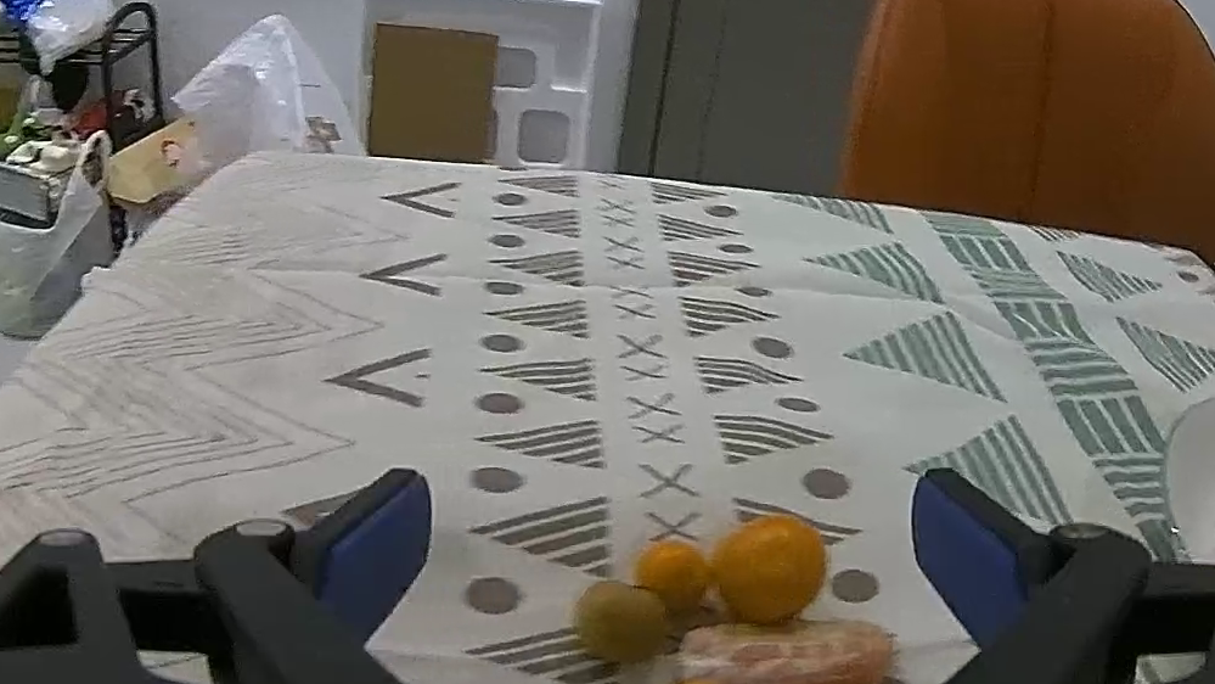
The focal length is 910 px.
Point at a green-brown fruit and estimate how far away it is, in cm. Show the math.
Position in the image: (620, 622)
Edges: (573, 621), (667, 621)
Span in pixels = 667 - 573 = 94 px
Physical span: about 2.8 cm
Distance = focal length * physical span / span in pixels = 910 * 2.8 / 94 = 27.1 cm
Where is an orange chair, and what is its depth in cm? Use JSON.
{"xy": [1045, 91], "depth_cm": 82.3}
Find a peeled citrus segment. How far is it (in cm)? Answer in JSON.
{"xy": [786, 656], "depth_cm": 25.1}
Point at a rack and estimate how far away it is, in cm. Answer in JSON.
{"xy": [150, 33], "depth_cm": 154.7}
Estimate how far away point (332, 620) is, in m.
0.08
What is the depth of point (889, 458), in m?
0.35
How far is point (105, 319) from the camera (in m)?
0.36
